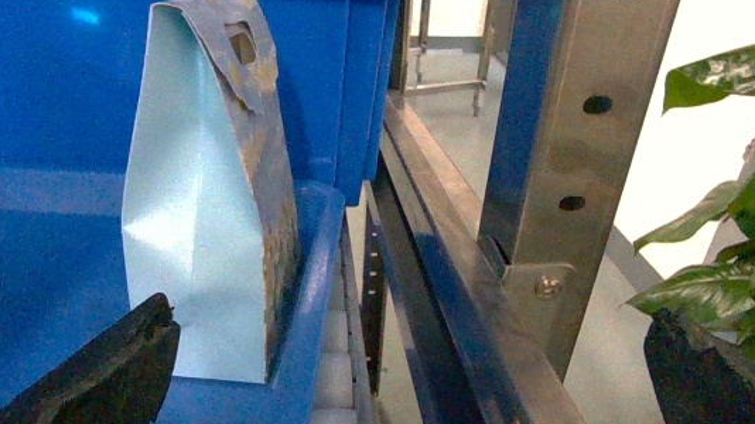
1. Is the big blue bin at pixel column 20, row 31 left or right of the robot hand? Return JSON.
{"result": "left"}
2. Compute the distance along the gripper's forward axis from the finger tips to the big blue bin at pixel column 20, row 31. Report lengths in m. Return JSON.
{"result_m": 0.290}
